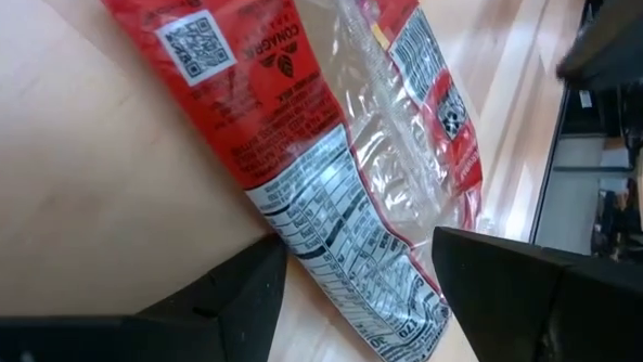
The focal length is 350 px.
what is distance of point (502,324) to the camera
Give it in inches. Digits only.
2.7
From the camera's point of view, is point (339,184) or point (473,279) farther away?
point (339,184)
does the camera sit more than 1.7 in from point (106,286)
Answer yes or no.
Yes.
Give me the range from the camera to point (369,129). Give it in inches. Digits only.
4.5
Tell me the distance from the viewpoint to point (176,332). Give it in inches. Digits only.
2.0
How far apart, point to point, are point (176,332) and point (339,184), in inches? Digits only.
2.5
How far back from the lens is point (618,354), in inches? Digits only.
1.7
